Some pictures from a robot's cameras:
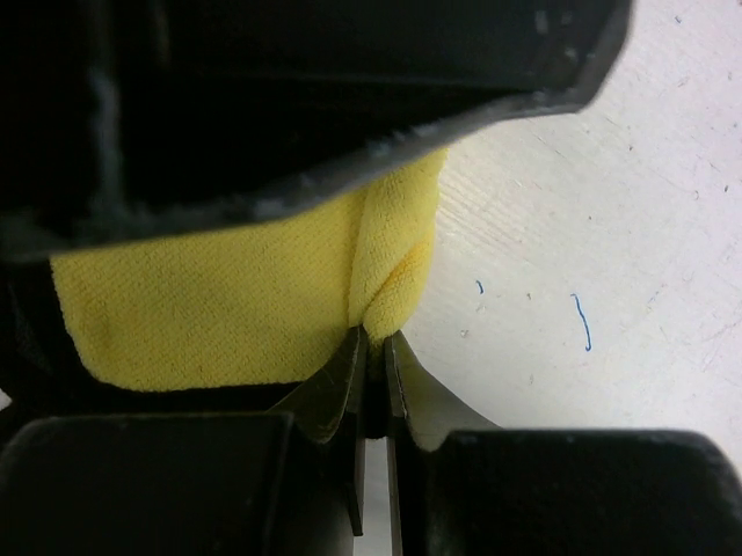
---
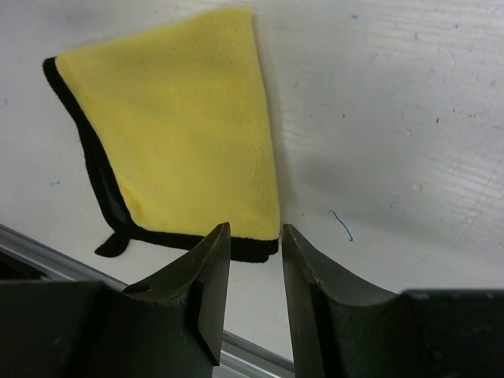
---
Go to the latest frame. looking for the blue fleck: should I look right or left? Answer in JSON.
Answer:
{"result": "right"}
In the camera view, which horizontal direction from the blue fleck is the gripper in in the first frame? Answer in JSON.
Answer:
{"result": "left"}
